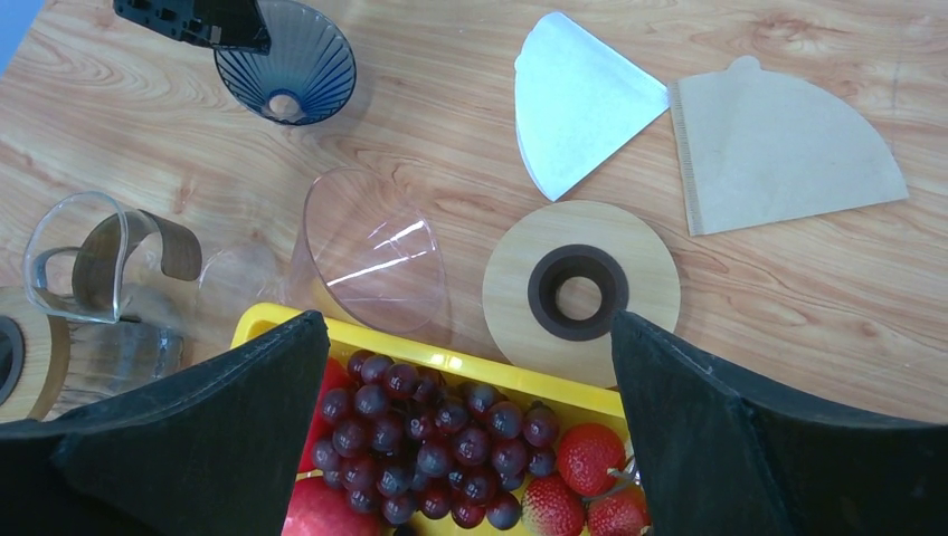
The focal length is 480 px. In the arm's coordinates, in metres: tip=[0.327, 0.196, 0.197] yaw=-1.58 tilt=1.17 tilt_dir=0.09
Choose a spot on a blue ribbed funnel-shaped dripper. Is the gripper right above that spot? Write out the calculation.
Blue ribbed funnel-shaped dripper: at (294, 84)
Going straight down, the gripper lands at: (521, 362)
Offset right in the picture: about -0.164 m
Offset up in the picture: about 0.213 m
Picture right, in the arm's axes = (cos(yaw), sin(yaw)) = (cos(-1.58), sin(-1.58)) = (-0.009, -1.000)
Picture up, in the arm's axes = (-sin(yaw), cos(yaw)) = (1.000, -0.009)
Move = offset right * picture right + offset up * picture up = -0.164 * (-0.009, -1.000) + 0.213 * (1.000, -0.009) = (0.214, 0.162) m
Target = tip + move = (0.327, 0.196) + (0.214, 0.162) = (0.541, 0.358) m
Length of the move = sqrt(0.214^2 + 0.162^2) = 0.268 m
Lined up (within 0.02 m)? 0.268 >= 0.02, so no
